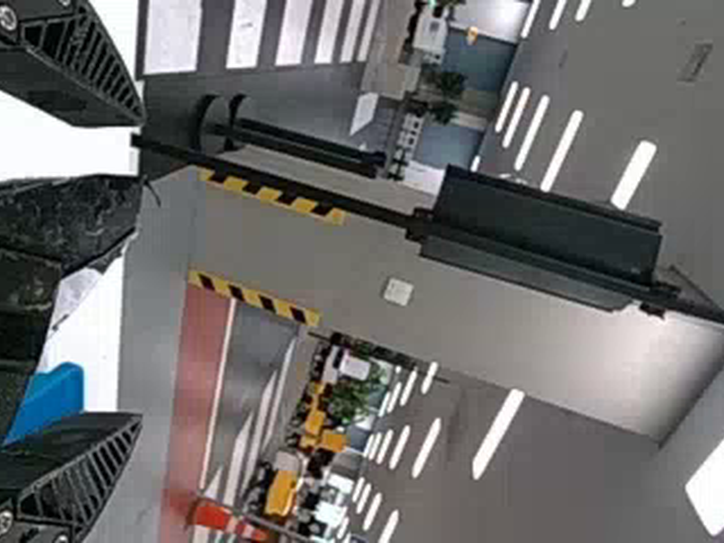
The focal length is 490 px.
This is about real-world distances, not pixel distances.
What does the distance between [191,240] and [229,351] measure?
169.4 cm

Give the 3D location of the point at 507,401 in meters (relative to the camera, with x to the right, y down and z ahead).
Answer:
(1.442, 1.299, 5.002)

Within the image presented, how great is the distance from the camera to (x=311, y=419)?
32.436 feet

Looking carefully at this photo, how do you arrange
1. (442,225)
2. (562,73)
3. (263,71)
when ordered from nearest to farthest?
1. (442,225)
2. (263,71)
3. (562,73)

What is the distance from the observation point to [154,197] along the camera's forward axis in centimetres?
208.8

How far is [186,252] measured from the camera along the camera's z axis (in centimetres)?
260.5

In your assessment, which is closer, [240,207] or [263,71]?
[240,207]

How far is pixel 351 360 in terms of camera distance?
9888 millimetres

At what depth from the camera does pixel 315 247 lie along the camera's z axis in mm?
2506

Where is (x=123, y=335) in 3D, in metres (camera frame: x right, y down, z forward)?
(-1.128, 0.305, 2.227)

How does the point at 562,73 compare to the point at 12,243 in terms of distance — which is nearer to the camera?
the point at 12,243

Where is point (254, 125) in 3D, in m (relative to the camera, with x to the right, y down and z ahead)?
(-0.541, -0.733, 2.414)

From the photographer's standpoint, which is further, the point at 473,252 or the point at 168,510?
the point at 168,510

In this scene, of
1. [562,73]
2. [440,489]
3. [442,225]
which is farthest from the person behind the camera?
[562,73]

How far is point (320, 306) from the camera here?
2626mm

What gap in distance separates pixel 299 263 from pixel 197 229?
0.583 meters

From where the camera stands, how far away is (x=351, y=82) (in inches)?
218.57

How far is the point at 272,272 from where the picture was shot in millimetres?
2593

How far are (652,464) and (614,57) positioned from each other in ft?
15.370

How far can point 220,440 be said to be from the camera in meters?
4.691

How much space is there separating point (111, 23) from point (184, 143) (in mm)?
1897

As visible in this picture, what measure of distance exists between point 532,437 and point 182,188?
344.0cm

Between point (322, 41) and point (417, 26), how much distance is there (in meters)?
5.060
